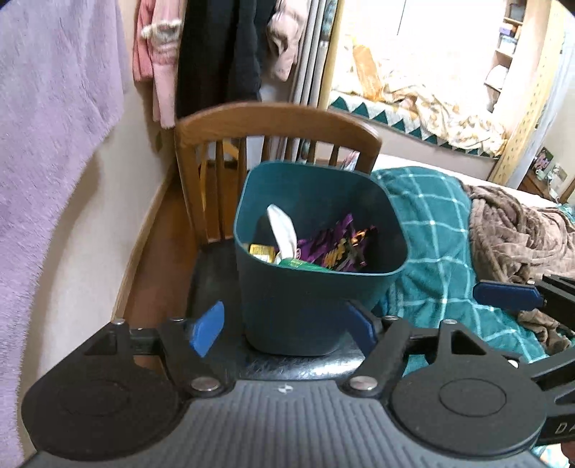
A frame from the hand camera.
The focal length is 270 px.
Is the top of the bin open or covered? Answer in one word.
Open

Which is the far one, the white tissue @ (285, 230) or the surface at (414, 65)? Return JSON.
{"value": "surface at (414, 65)"}

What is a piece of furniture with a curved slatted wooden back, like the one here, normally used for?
It is normally used for sitting on.

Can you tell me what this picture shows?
A black gripper with blue pads is in front of a dark teal bin holding some rubbish, set on a chair in a room with hanging clothes and a bed.

Answer this for the image: the teal bin @ (312, 288) closer to the camera than the wooden chair @ (276, 121)? Return JSON.
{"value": true}

depth from camera for the teal checked blanket @ (431, 234)
In millimeters, please. Return JSON.
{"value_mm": 549}

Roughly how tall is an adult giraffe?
About 4.5 to 5.5 metres

